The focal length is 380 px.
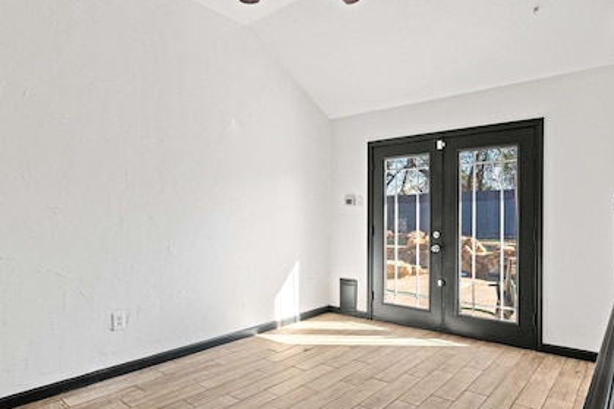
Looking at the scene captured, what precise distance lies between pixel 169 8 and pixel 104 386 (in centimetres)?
295

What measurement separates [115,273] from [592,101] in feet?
13.1

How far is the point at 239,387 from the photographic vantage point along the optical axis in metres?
2.77

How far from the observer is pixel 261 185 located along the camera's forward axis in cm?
408

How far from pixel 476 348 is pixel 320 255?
2.10 metres

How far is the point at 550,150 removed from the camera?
308 cm

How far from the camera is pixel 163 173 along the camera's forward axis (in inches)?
132

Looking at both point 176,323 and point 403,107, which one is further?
point 403,107

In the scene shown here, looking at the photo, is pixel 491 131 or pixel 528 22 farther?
pixel 491 131

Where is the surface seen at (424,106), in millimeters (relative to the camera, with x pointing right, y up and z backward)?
(1292, 1062, -4005)

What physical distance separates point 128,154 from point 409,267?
2880 millimetres

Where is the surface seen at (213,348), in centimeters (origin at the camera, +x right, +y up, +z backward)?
(-81, -130, -359)

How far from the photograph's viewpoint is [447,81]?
362 cm

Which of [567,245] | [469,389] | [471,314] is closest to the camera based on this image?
[469,389]

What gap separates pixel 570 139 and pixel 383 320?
2679 mm

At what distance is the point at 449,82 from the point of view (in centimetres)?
363

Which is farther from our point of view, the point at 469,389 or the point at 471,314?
the point at 471,314

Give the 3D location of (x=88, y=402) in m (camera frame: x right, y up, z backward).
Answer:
(-1.38, -1.29, -2.69)

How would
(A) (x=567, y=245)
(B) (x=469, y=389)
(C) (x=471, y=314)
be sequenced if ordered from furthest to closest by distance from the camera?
(C) (x=471, y=314)
(A) (x=567, y=245)
(B) (x=469, y=389)

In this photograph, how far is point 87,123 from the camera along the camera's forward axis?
2.98 meters

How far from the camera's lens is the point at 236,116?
12.7 ft

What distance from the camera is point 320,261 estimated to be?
4.71 meters

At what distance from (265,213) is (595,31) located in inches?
130
